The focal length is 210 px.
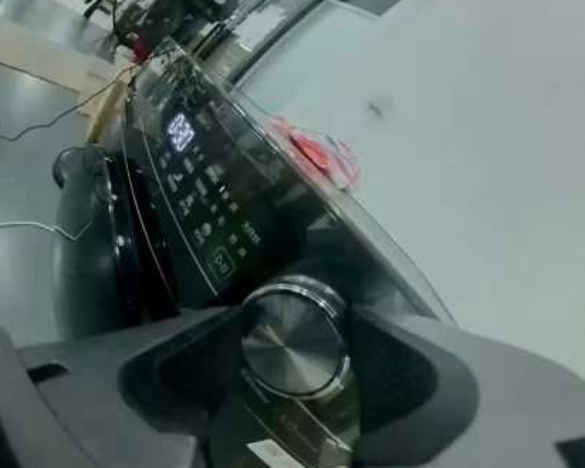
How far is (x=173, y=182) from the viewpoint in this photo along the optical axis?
0.536 ft

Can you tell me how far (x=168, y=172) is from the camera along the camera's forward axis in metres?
0.168

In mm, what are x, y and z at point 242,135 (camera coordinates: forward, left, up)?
(142, 37, 70)

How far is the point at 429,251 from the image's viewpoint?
2.386ft

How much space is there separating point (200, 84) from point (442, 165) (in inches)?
33.94

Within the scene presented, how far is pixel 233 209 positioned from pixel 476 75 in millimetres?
1145

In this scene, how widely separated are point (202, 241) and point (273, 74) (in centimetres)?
182.1

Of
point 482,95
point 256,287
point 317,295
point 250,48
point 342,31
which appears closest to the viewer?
point 317,295

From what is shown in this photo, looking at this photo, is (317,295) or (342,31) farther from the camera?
(342,31)

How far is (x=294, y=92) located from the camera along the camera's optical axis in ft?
4.369

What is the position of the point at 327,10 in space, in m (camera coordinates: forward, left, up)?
(1.238, -0.291, 1.900)

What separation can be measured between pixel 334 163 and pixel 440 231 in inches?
24.34

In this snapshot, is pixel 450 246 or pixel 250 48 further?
pixel 250 48

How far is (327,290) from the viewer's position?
0.337ft

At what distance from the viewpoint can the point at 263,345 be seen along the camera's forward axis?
0.104 m

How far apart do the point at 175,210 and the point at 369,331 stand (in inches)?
6.30

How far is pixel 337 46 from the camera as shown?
1.193m

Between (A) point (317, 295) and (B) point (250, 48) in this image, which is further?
(B) point (250, 48)

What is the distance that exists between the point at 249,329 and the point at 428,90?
1.070 m

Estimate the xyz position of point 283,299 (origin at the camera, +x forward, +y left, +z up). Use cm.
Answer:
(10.2, 0.4, -3.2)

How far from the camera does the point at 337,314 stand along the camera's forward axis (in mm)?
98

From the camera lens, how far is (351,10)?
1.145 meters

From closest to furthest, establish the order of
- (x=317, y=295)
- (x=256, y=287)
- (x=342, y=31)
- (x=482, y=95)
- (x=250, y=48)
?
(x=317, y=295), (x=256, y=287), (x=482, y=95), (x=342, y=31), (x=250, y=48)
